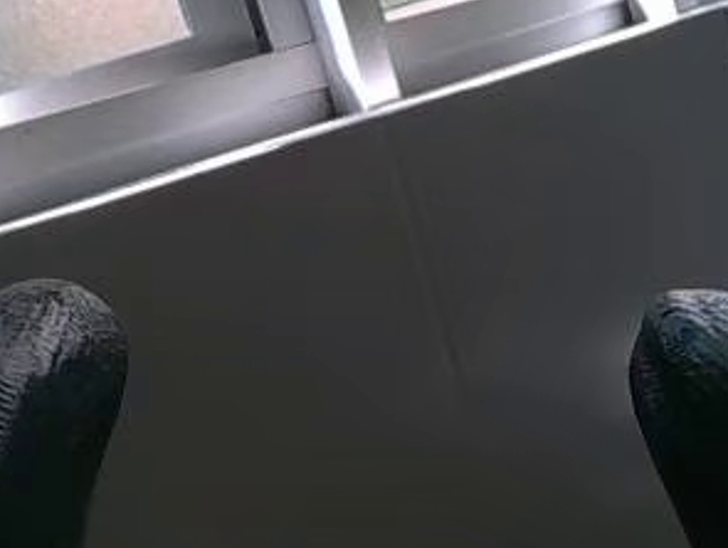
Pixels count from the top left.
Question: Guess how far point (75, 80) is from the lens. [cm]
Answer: roughly 46.9 cm

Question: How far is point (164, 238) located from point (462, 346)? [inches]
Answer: roughly 5.5 in

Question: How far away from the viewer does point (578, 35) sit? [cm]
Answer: roughly 55.5 cm

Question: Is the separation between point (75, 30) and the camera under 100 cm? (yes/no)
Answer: yes

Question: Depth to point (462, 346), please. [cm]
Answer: roughly 43.2 cm

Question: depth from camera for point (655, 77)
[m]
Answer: roughly 0.475 m

